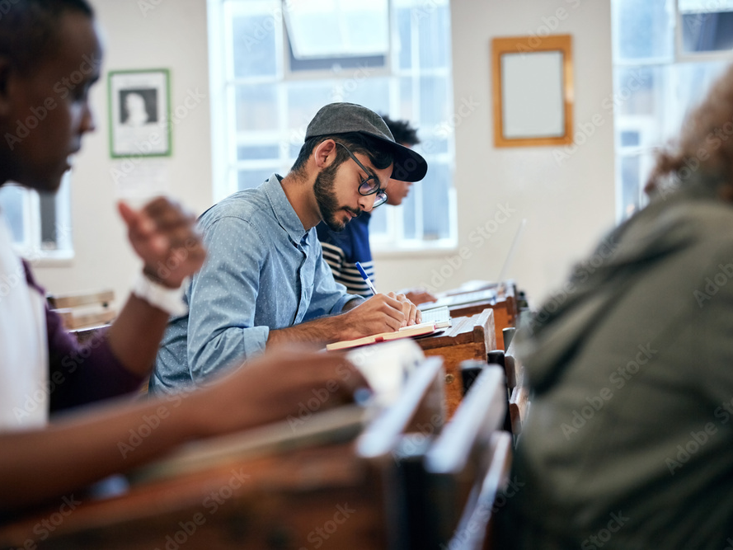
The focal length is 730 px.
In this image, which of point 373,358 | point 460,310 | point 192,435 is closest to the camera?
point 192,435

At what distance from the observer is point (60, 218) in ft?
18.6

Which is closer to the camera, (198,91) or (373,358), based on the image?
(373,358)

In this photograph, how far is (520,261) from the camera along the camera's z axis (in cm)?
515

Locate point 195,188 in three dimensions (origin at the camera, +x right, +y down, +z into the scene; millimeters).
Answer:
(-1254, -636, 5365)

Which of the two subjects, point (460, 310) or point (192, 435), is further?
point (460, 310)

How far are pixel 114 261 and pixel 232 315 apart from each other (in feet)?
13.8

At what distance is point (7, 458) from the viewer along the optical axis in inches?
22.8

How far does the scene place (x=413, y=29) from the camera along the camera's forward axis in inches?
209

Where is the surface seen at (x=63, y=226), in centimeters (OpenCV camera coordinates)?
(-235, -38, 567)

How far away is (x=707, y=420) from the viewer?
2.25 feet

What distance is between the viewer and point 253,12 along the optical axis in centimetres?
544

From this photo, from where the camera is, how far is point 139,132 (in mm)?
5405

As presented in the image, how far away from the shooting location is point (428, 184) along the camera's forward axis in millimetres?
5355

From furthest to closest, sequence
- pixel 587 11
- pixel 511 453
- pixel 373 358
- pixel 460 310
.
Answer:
pixel 587 11, pixel 460 310, pixel 511 453, pixel 373 358

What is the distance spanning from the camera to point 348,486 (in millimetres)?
519

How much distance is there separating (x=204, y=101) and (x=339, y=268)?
297 cm

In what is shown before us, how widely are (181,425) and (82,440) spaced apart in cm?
8

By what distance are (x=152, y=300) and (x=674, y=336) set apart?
23.4 inches

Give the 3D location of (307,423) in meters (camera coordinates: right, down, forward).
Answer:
(-0.05, 0.12, 0.60)

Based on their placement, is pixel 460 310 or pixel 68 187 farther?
pixel 68 187

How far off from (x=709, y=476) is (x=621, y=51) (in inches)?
201

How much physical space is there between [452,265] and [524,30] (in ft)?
5.59
